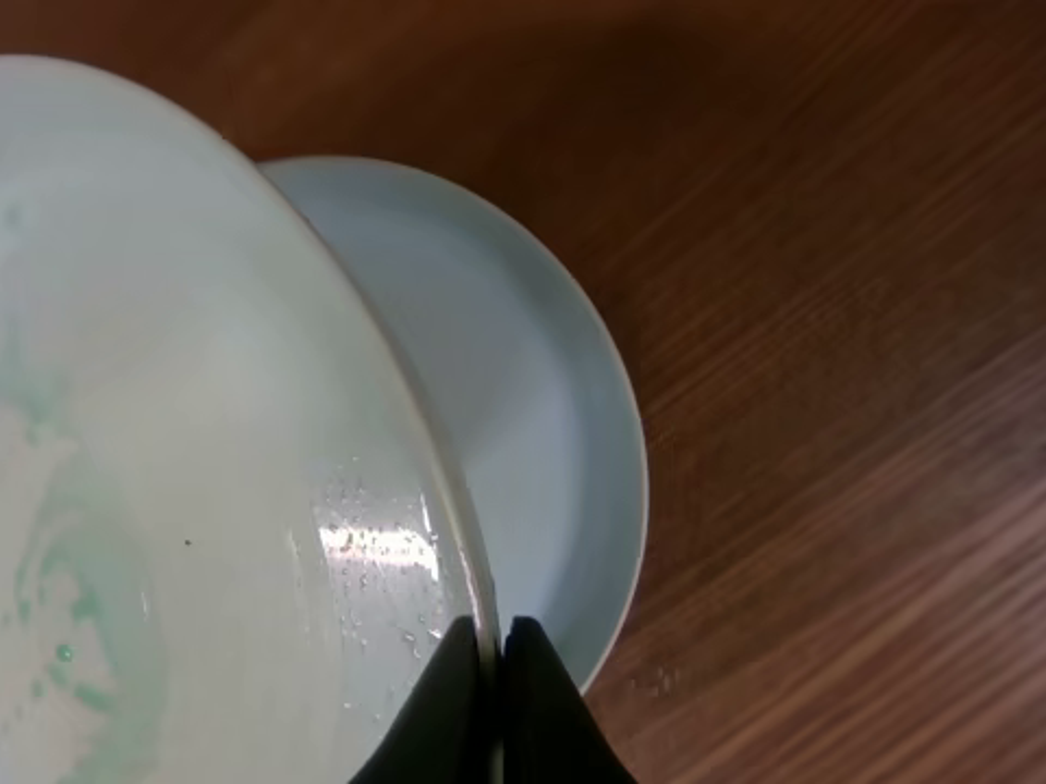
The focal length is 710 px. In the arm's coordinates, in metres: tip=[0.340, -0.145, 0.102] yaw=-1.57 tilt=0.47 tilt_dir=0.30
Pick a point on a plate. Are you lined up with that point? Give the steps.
Plate: pixel (484, 308)
Spot straight below the gripper: (551, 522)
Offset right in the image ≈ -0.019 m
Offset up in the image ≈ 0.061 m
Image right, in the arm's axes = (cos(yaw), sin(yaw)) = (cos(-1.57), sin(-1.57)) = (0.001, -1.000)
Image up, in the arm's axes = (-sin(yaw), cos(yaw)) = (1.000, 0.001)
Move = offset right × image right + offset up × image up = -0.019 × (0.001, -1.000) + 0.061 × (1.000, 0.001) = (0.061, 0.019) m
Goal = tip + move = (0.340, -0.145) + (0.061, 0.019) = (0.401, -0.126) m
Length of the move = √(0.061² + 0.019²) = 0.064 m
Lined up (within 0.02 m)? 0.064 ≥ 0.02, so no
